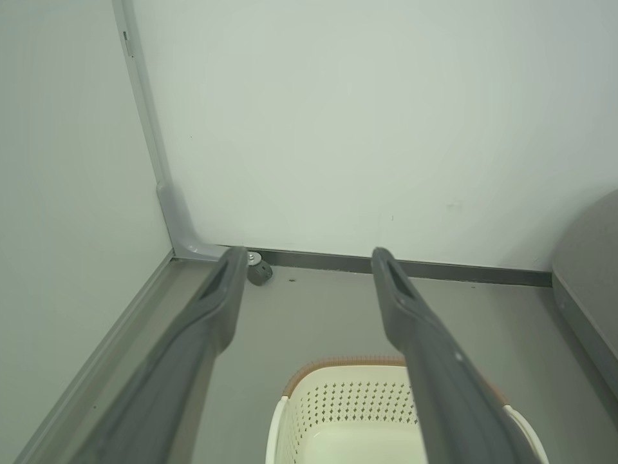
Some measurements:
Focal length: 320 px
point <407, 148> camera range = 631 mm.
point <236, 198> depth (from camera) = 737 mm.
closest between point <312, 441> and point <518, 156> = Point <312, 441>.
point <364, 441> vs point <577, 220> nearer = Point <364, 441>.
